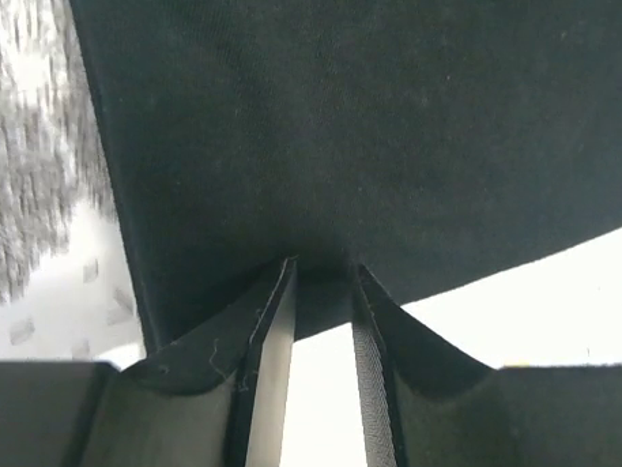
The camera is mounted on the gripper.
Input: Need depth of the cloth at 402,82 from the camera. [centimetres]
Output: 14cm
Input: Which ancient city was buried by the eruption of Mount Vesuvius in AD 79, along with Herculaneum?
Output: Pompeii was buried by the eruption along with Herculaneum.
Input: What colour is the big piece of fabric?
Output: Very dark, nearly black
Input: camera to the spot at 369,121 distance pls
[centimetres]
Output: 14cm
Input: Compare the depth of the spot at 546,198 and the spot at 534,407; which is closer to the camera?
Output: the spot at 534,407
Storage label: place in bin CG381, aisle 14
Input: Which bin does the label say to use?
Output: CG381
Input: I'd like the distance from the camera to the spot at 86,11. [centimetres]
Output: 10cm
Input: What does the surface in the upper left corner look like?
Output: Mottled grey and white
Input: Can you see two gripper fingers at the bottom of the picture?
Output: Yes, two gripper fingers are visible at the bottom.
